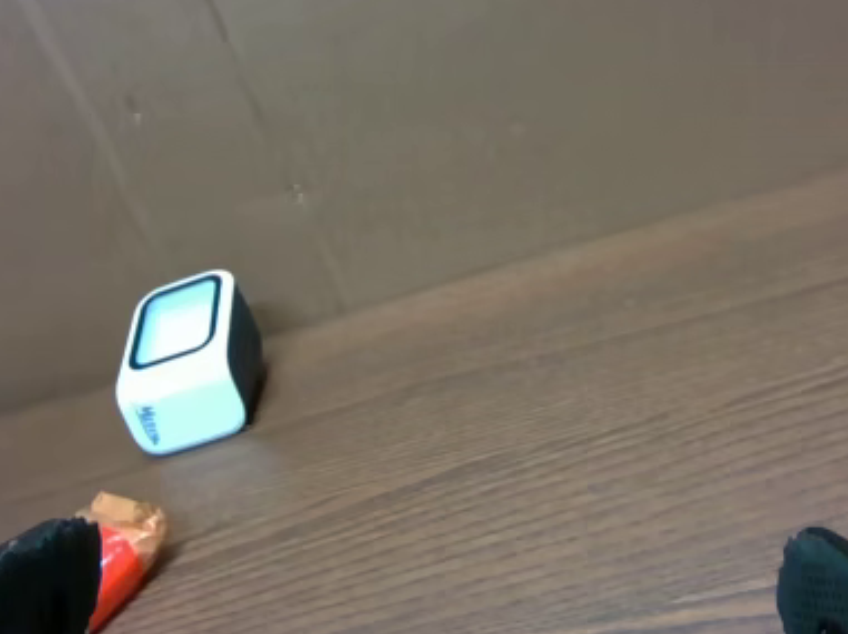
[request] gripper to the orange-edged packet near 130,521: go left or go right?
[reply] Left.
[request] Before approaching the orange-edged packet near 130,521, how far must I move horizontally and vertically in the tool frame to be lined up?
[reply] 7.5 in left, 9.2 in down.
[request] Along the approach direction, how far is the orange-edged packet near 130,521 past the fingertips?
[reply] 10.5 in.
